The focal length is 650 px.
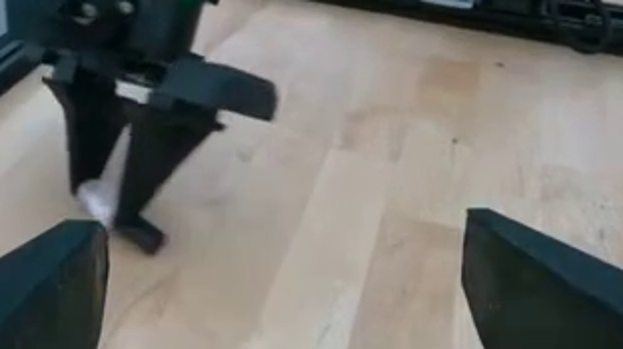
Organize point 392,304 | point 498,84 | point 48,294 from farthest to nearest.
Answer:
point 498,84
point 392,304
point 48,294

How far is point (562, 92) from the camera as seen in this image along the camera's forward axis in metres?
0.548

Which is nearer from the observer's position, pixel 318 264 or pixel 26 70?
pixel 318 264

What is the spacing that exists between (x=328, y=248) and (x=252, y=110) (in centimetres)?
10.4

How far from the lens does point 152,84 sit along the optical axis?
33.4cm

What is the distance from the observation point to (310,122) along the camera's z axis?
0.482 meters

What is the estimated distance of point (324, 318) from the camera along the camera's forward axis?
345mm

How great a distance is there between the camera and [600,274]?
0.087 metres

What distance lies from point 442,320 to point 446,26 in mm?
351

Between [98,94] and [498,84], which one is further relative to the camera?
[498,84]

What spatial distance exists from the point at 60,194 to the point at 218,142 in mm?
114

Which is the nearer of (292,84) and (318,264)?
(318,264)

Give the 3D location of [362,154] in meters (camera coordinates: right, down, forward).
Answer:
(0.033, -0.014, 0.457)

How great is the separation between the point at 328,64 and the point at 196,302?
0.897 ft

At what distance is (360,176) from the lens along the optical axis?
0.440 meters

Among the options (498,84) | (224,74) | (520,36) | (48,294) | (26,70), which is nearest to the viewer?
(48,294)

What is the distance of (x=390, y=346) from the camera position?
0.337m

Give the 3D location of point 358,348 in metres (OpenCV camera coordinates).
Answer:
(0.022, 0.085, 0.334)

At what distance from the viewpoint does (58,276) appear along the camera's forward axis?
7.9 cm

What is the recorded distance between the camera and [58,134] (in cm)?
44.1

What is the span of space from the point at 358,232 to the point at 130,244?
134 millimetres

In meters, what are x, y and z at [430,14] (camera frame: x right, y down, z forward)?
(0.112, -0.153, 0.629)

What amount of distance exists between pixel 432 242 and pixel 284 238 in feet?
0.285
